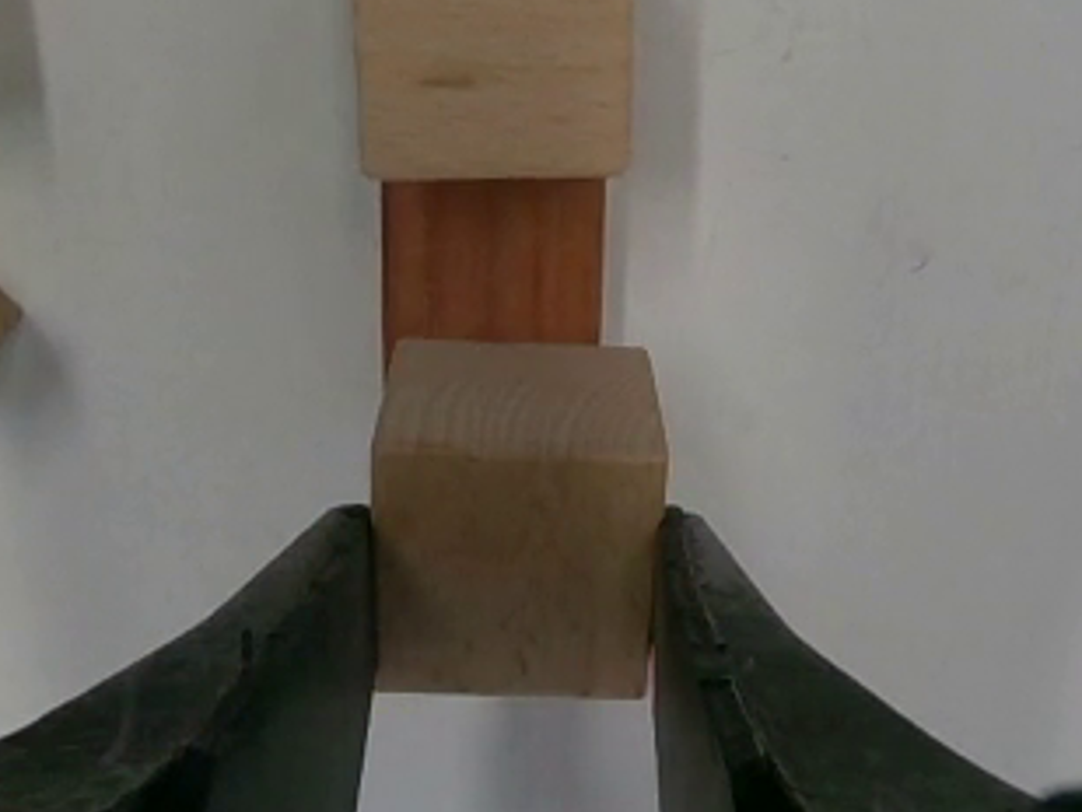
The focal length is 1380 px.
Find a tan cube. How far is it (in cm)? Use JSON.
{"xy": [516, 449], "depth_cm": 13.8}
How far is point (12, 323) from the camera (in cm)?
19.3
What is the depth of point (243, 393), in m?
0.203
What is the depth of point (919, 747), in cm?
8.4
